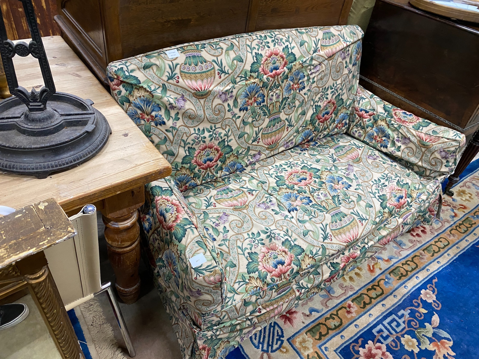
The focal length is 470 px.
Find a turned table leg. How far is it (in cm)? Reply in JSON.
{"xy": [124, 240], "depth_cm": 187.2}
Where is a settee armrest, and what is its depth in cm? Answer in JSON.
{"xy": [179, 252], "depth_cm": 173.5}
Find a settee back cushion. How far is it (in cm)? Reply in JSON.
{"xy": [239, 96], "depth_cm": 218.9}
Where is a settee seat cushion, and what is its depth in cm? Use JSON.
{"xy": [307, 214], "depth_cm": 220.6}
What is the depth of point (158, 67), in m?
1.964
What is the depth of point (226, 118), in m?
2.191
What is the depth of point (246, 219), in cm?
213.4
